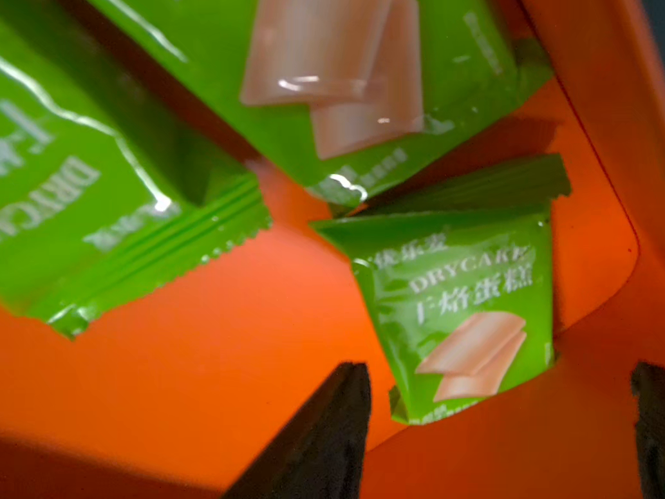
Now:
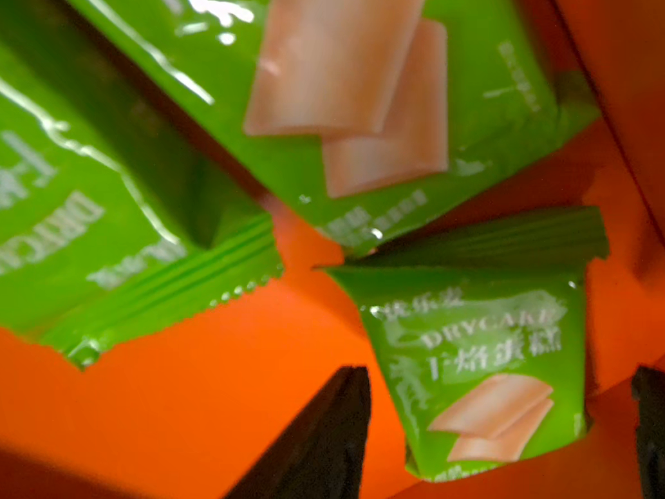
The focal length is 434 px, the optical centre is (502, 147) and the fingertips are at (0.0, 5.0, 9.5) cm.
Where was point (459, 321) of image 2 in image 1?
[443, 265]
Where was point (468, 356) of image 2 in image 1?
[451, 297]
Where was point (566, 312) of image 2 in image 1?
[535, 250]
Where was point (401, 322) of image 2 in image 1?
[390, 270]
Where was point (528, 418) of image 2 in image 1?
[505, 352]
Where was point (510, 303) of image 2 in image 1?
[487, 245]
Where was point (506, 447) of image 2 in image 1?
[485, 382]
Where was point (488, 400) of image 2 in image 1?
[470, 338]
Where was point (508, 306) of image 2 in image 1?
[486, 247]
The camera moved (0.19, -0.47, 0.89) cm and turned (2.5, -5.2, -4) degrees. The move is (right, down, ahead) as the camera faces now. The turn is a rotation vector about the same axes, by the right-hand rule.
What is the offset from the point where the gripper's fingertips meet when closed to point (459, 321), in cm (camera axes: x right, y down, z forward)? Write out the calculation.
Same point in image 1: (443, 265)
Lens distortion: small
Without the rotation = (443, 265) rotated by (-2.5, 5.2, 4) degrees = (473, 281)
Disparity in y = 281 - 321 = -40 px
Pixels from centre = 281 - 147 = 134 px
Depth = (focal length × move down - pixels from centre × move ahead) / disparity = (434 × (-0.47) - 134 × 0.89) / (-40) = (-203.98 - 119.26) / (-40) = -323.24 / (-40) = 8.1 cm
Right of the camera ≈ -0.8 cm
Down from the camera ≈ 3.0 cm
From the fingertips = (right, down, depth) - fingertips = (-0.8, 3.0, 8.1) - (0.0, 5.0, 9.5) = (-0.8, -2.0, -1.4) cm
Is that point where the fingertips would close? no
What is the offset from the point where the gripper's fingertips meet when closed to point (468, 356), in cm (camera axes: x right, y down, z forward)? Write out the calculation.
Same point in image 1: (451, 297)
Lens distortion: small
Without the rotation = (451, 297) rotated by (-2.5, 5.2, 4) degrees = (479, 315)
Disparity in y = 315 - 356 = -41 px
Pixels from centre = 315 - 147 = 168 px
Depth = (focal length × move down - pixels from centre × move ahead) / disparity = (434 × (-0.47) - 168 × 0.89) / (-41) = (-203.98 - 149.52) / (-41) = -353.5 / (-41) = 8.6 cm
Right of the camera ≈ -0.7 cm
Down from the camera ≈ 3.9 cm
From the fingertips = (right, down, depth) - fingertips = (-0.7, 3.9, 8.6) - (0.0, 5.0, 9.5) = (-0.7, -1.1, -0.9) cm
Is that point where the fingertips would close? maybe
